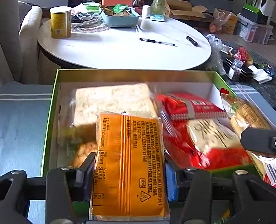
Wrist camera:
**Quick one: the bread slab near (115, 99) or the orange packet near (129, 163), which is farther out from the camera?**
the bread slab

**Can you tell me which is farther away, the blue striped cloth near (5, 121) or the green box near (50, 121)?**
the blue striped cloth

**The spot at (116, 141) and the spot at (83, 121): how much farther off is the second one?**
12.9 centimetres

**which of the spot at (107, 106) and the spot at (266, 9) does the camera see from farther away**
the spot at (266, 9)

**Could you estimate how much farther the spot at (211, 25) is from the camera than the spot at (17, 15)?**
192.2 centimetres

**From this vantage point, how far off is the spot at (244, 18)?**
234.4 centimetres

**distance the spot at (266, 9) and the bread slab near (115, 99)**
320.7 centimetres

